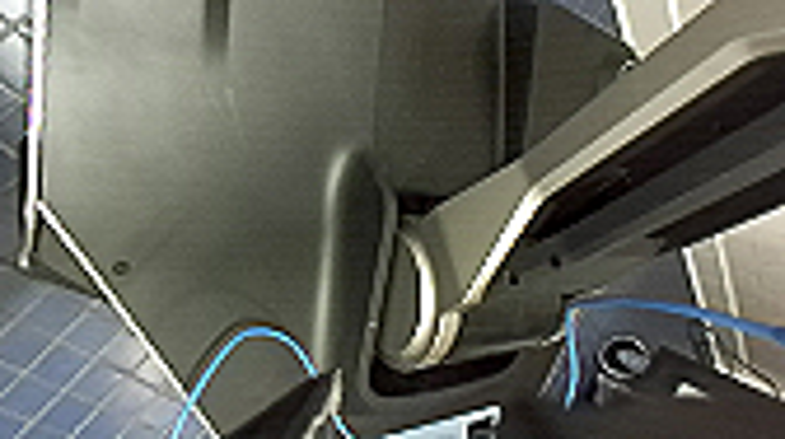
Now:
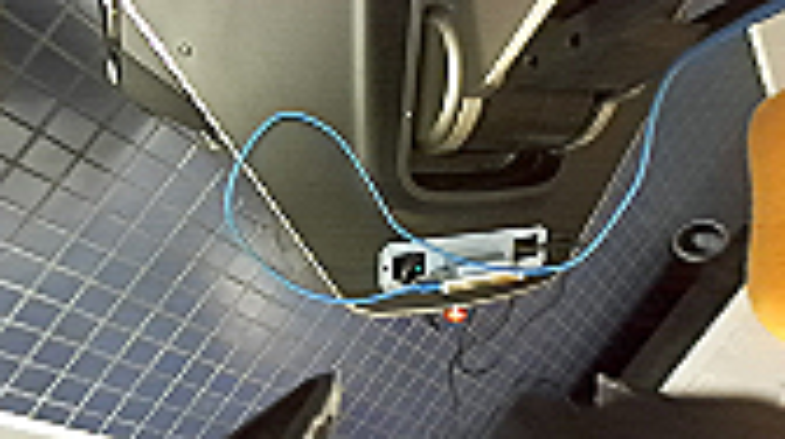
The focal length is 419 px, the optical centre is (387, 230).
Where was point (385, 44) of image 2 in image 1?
[353, 251]
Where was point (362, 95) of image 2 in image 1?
[322, 300]
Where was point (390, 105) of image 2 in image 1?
[354, 315]
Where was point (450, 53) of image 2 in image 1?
[424, 286]
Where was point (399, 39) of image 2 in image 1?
[368, 250]
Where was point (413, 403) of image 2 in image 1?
out of view
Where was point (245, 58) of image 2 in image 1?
[193, 271]
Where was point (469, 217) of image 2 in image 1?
[425, 410]
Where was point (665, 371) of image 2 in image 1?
out of view
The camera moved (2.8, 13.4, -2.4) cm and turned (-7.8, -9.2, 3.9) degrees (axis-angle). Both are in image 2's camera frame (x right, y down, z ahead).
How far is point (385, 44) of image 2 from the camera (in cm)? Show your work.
Match in image 1: (353, 251)
Lens distortion: small
Corrected for the turn = (353, 251) rotated by (7.8, 9.2, -3.9) degrees = (420, 194)
Disparity in y = 194 - 44 = 150 px
Pixels from centre = 194 - 230 = -36 px
Depth = (focal length * move down - pixels from centre * move ahead) / disparity = (419 * 13.4 - (-36) * (-2.4)) / 150 = (5614.6 - 86.4) / 150 = 5528.2 / 150 = 36.9 cm
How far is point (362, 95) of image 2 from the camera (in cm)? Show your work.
Match in image 1: (322, 300)
Lens distortion: small
Corrected for the turn = (322, 300) rotated by (7.8, 9.2, -3.9) degrees = (393, 244)
Disparity in y = 244 - 95 = 149 px
Pixels from centre = 244 - 230 = 14 px
Depth = (focal length * move down - pixels from centre * move ahead) / disparity = (419 * 13.4 - 14 * (-2.4)) / 149 = (5614.6 - (-33.6)) / 149 = 5648.2 / 149 = 37.9 cm
